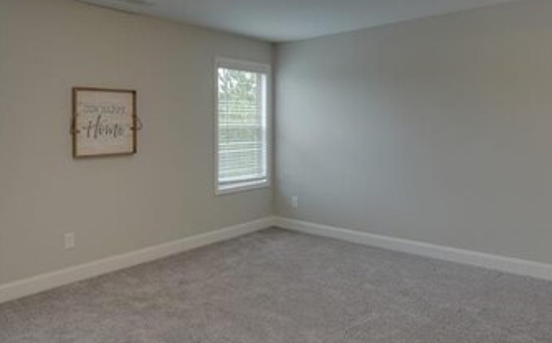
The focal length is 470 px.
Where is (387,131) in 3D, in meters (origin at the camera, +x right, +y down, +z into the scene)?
(1.16, -0.44, 5.04)

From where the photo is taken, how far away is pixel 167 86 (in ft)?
15.0

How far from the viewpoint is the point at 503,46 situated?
4290 millimetres

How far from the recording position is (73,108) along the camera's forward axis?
3779 mm

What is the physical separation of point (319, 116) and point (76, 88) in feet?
9.22

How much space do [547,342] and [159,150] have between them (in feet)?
11.1

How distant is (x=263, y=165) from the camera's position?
5922 mm

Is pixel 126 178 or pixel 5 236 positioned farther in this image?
pixel 126 178

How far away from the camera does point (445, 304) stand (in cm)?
365

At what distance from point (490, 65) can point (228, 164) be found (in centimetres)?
286

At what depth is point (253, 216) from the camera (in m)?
5.76

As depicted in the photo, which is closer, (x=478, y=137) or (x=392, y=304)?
(x=392, y=304)

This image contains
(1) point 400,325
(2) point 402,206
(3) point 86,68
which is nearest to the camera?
(1) point 400,325

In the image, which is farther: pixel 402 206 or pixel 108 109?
pixel 402 206

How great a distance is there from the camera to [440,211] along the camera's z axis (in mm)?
4783

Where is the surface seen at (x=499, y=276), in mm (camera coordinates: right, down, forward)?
(1903, 882, 4317)

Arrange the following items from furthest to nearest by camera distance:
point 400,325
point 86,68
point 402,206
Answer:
point 402,206 → point 86,68 → point 400,325

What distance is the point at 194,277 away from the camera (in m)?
4.04

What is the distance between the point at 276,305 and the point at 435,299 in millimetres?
1212

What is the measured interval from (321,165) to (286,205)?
28.5 inches

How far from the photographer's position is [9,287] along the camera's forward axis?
11.4ft

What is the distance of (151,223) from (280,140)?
208cm

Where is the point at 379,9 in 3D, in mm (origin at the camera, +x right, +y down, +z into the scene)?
(939, -1513, 4289)
